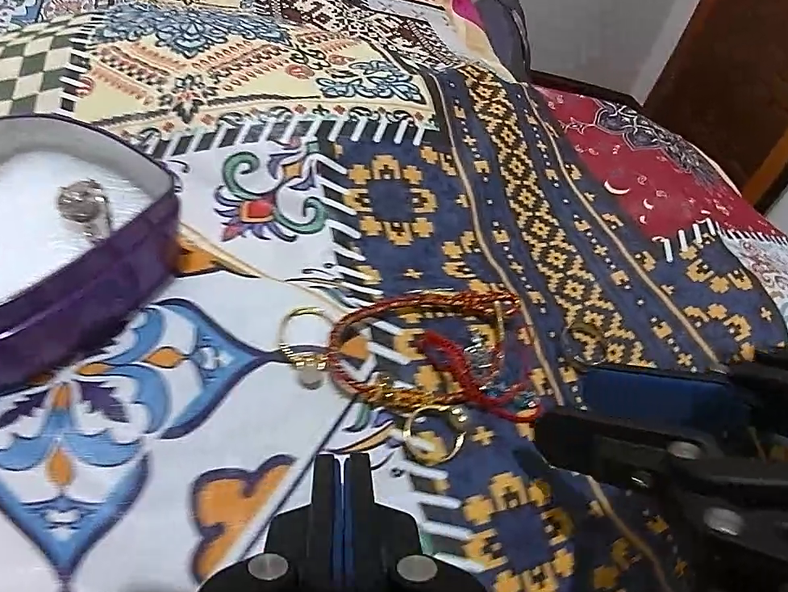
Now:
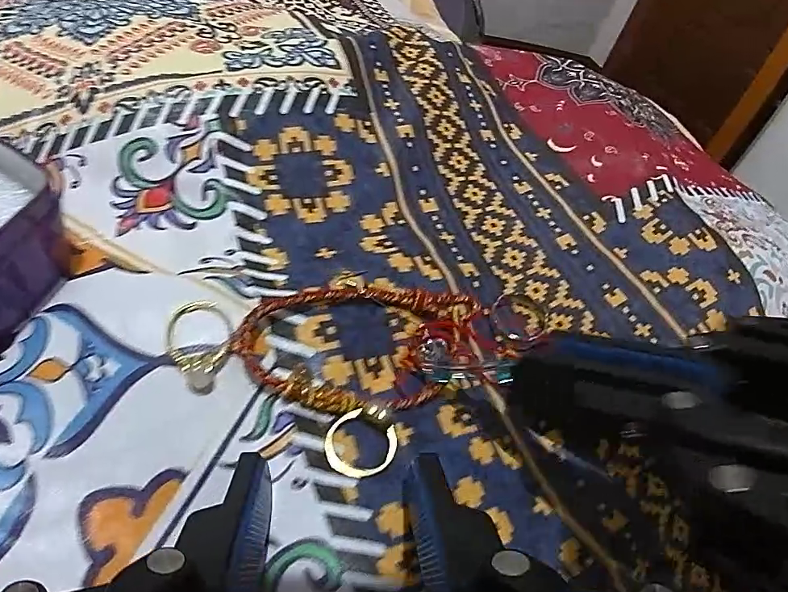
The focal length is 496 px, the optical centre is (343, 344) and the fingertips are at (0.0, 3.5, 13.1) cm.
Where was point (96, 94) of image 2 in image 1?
[199, 106]
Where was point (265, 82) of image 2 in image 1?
[359, 111]
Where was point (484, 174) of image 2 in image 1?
[548, 211]
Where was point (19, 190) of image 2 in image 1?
[132, 187]
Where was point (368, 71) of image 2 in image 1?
[449, 108]
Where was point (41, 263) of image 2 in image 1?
[155, 259]
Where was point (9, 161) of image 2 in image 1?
[126, 158]
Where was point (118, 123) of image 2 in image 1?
[222, 136]
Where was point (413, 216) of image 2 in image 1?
[487, 245]
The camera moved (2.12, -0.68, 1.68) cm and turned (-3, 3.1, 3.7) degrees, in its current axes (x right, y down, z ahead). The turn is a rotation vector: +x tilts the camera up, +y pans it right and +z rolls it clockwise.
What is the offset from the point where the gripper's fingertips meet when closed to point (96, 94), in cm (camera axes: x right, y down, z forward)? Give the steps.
Same point in image 1: (199, 106)
Lens distortion: too large to triangulate
Depth by eye ≈ 16.5 cm
Right of the camera ≈ -10.1 cm
Down from the camera ≈ -10.2 cm
From the fingertips = (right, down, depth) - fingertips = (-10.1, -10.2, 16.5) - (0.0, 3.5, 13.1) = (-10.1, -13.7, 3.4) cm
Between the fingers? no
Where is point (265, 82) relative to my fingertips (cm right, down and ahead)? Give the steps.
Same point in image 1: (359, 111)
Lens distortion: too large to triangulate
Depth by eye ≈ 18.2 cm
Right of the camera ≈ -3.2 cm
Down from the camera ≈ -10.8 cm
From the fingertips = (right, down, depth) - fingertips = (-3.2, -10.8, 18.2) - (0.0, 3.5, 13.1) = (-3.2, -14.3, 5.1) cm
Between the fingers? no
